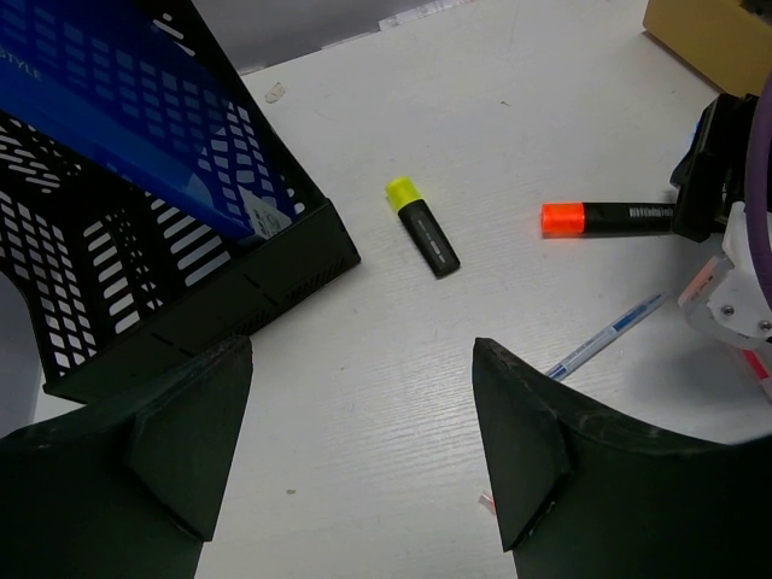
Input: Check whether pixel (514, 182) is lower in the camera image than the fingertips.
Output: No.
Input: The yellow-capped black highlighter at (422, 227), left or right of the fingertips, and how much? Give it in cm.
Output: Right: 4.4 centimetres.
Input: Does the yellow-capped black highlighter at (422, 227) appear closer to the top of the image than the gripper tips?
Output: Yes.
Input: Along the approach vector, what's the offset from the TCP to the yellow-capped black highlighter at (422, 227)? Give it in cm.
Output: 22.6 centimetres.
